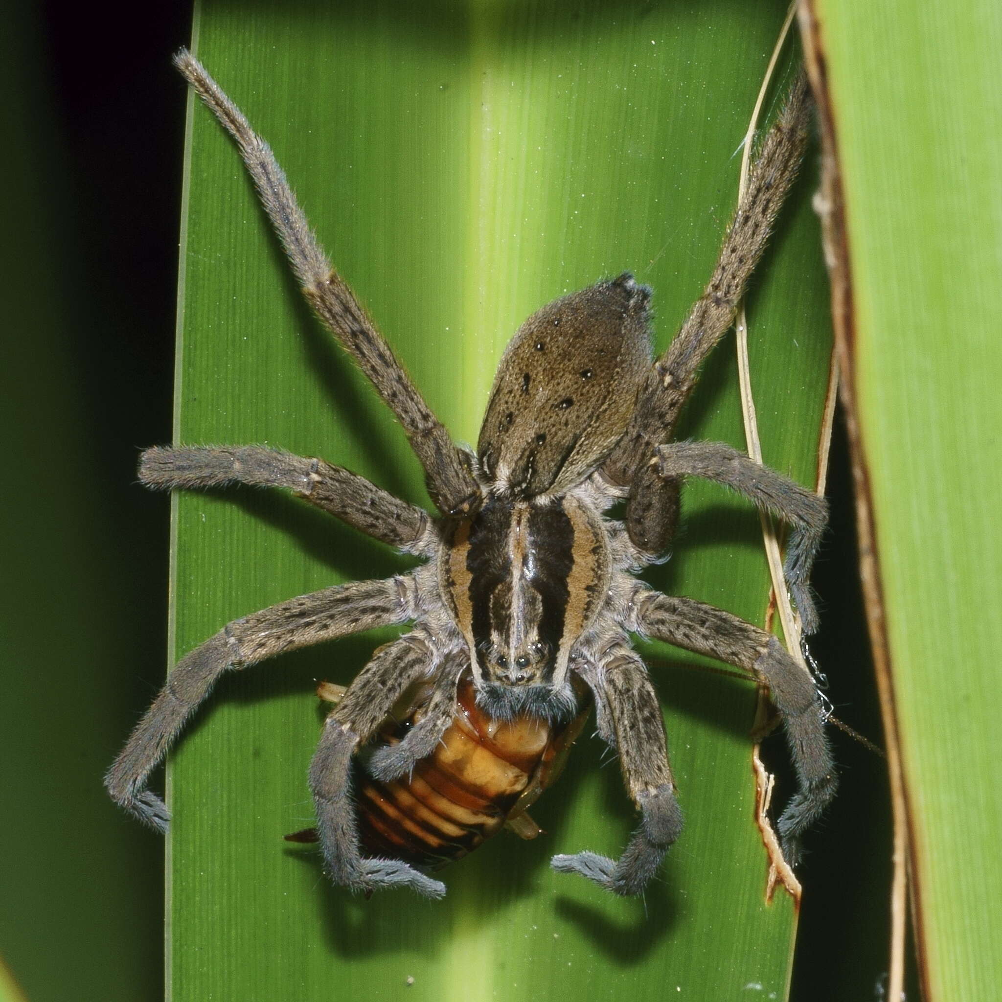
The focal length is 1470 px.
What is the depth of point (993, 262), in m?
0.039
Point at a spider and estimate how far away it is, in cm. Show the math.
Pixel: (514, 543)
Edge pixels: (322, 850), (808, 104)
Apparent size = sqrt((808 - 322)^2 + (850 - 104)^2) = 890 px
Real size: about 3.6 cm
Depth = focal length * real size / apparent size = 1470 * 3.6 / 890 = 5.9 cm
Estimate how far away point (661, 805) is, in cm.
5.6
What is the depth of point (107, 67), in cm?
7.4
